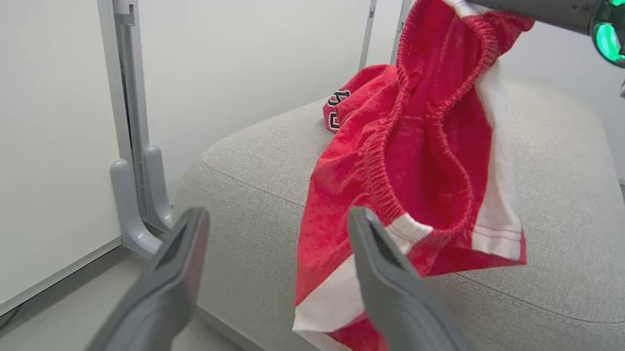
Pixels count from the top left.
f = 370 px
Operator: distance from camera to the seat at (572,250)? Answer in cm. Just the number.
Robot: 35.6
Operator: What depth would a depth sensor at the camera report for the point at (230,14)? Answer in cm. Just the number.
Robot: 81.0
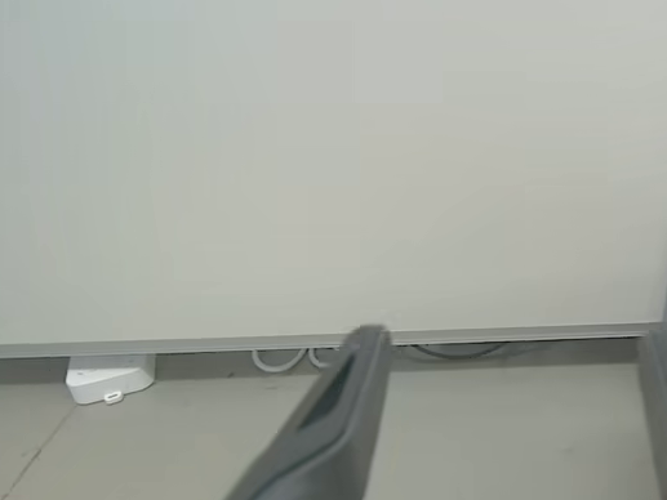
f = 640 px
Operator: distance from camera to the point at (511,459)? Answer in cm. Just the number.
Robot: 64.3
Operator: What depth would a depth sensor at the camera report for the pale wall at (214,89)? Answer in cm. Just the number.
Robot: 63.2
